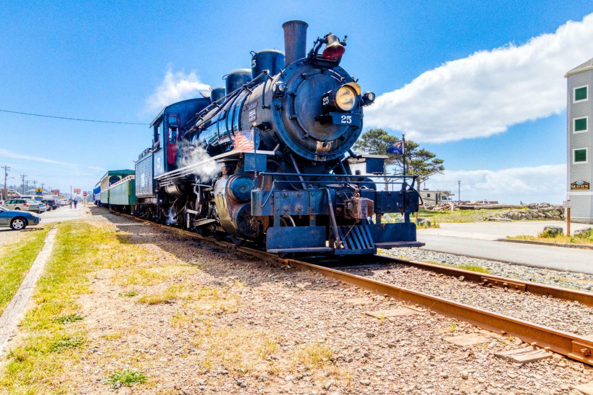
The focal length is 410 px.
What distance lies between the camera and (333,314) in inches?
161

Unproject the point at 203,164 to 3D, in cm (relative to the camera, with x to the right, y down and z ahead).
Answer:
(-190, -67, 843)

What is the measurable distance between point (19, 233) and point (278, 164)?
564 inches

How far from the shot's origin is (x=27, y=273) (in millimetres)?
6534

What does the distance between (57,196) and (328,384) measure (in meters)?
85.2

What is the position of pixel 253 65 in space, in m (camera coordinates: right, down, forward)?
(-0.91, -2.83, 8.82)

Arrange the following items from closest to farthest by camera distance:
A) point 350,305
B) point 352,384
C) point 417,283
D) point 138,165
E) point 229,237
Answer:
point 352,384, point 350,305, point 417,283, point 229,237, point 138,165

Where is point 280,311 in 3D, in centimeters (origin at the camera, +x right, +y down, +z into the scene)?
(-16, 116, 420)

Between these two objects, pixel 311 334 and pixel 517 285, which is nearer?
pixel 311 334

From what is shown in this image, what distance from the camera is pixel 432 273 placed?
6.11 meters

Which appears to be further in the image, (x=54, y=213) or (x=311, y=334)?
(x=54, y=213)

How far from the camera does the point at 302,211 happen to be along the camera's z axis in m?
6.44

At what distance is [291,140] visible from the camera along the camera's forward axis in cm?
725

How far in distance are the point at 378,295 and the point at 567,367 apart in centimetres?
207

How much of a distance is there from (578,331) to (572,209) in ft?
93.0

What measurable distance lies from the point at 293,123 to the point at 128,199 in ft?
48.3

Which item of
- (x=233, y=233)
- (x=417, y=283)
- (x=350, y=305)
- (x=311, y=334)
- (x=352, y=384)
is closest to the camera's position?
(x=352, y=384)

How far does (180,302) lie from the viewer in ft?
15.0

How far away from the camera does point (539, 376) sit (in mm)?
2727

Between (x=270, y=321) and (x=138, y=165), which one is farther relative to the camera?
(x=138, y=165)

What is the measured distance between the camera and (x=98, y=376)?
279 centimetres

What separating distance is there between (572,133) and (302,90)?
2715 cm

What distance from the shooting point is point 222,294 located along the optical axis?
16.3ft
